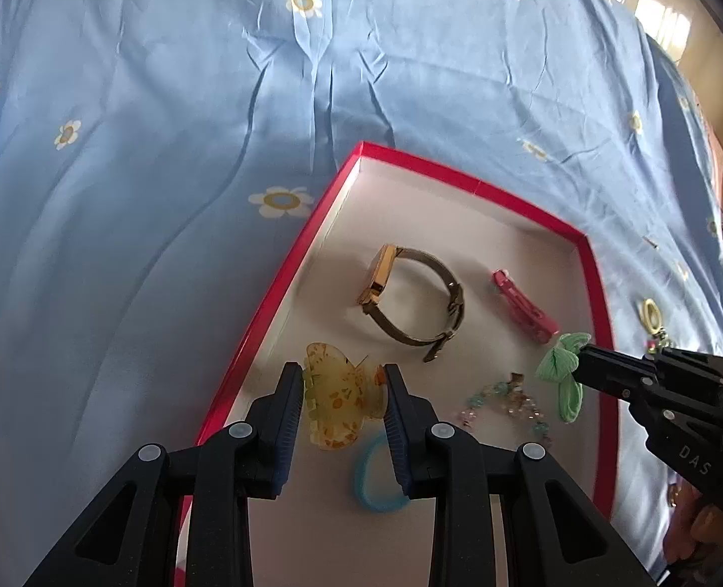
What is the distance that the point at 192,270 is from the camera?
0.491 feet

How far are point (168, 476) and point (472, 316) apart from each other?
0.170 meters

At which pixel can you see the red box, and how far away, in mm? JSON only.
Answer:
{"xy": [275, 296], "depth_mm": 136}

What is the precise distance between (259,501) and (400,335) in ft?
0.344

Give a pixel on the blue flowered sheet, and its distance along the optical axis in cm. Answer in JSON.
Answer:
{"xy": [155, 166], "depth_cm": 21.5}

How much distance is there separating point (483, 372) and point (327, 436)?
0.319 ft

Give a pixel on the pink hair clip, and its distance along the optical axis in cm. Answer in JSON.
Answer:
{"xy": [523, 311], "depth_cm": 17.7}

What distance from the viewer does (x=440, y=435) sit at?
0.076 meters

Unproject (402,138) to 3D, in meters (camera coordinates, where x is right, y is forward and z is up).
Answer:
(0.038, 0.251, 0.138)

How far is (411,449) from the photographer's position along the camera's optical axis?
0.074m

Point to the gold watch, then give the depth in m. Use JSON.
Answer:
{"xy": [413, 301], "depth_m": 0.176}

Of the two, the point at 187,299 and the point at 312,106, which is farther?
the point at 312,106

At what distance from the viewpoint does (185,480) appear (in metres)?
0.060

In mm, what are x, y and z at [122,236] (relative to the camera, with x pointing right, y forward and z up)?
(-171, 170, 41)

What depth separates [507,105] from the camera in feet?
1.058

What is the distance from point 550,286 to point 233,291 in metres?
0.218

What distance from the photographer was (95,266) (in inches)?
6.05

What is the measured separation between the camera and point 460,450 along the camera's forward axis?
0.070 m

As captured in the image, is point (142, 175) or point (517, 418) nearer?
point (517, 418)

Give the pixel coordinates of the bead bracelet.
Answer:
(505, 406)

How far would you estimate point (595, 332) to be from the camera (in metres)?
0.175

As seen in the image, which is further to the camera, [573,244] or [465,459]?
[573,244]

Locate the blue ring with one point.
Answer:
(378,476)
